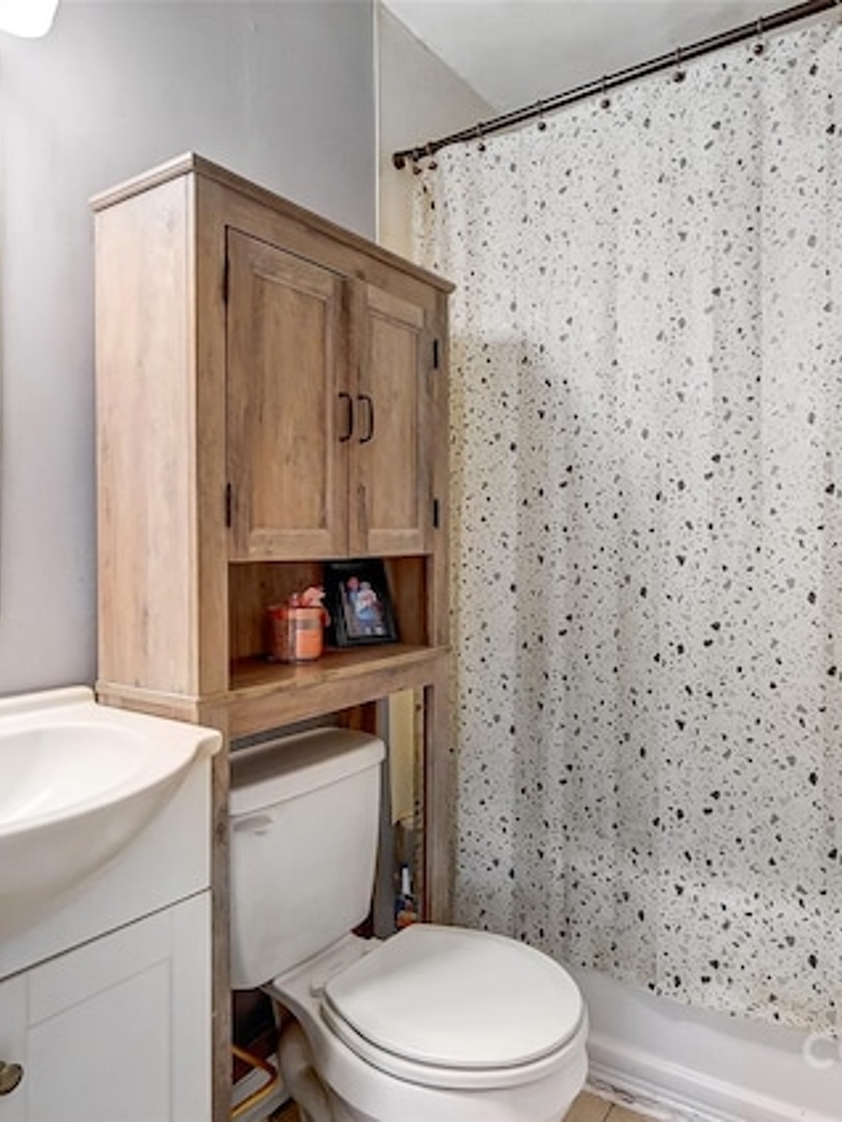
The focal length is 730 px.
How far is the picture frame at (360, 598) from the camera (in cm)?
170.2
